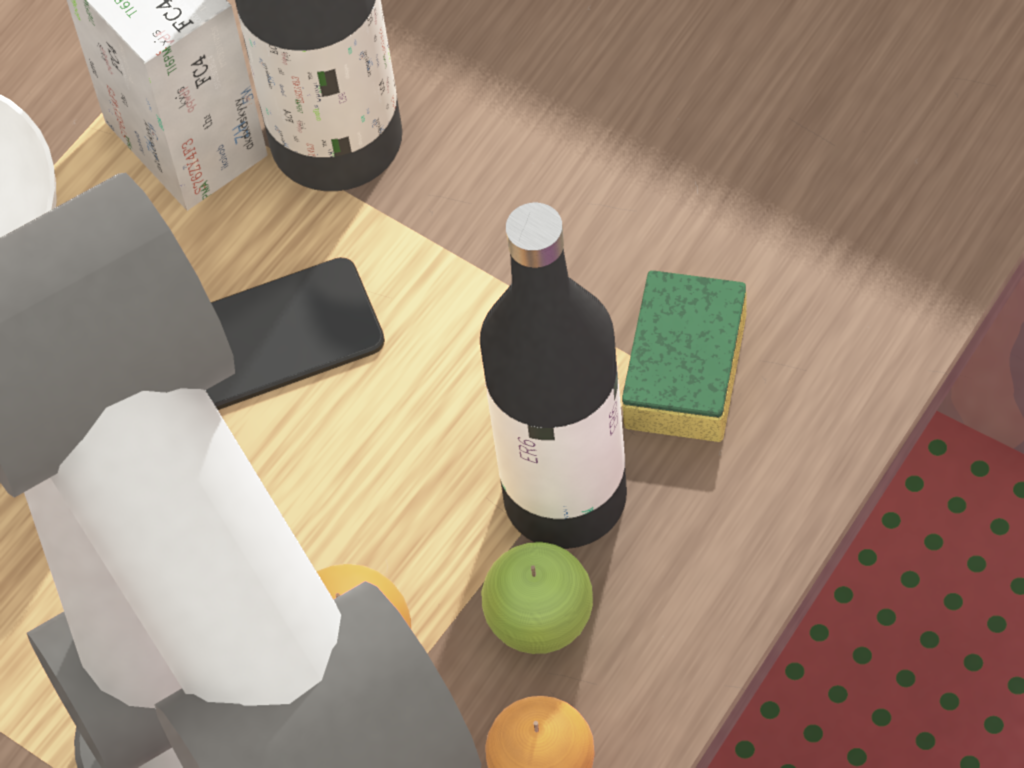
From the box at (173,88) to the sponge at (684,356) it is 1.2ft.
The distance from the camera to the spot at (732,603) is 6.2ft.
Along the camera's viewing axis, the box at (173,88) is 6.4ft out.
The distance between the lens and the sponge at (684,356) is 6.4ft.
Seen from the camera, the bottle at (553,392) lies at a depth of 5.8ft.
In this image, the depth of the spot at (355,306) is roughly 6.6ft.
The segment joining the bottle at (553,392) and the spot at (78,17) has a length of 1.4ft.
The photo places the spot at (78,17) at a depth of 6.5ft.
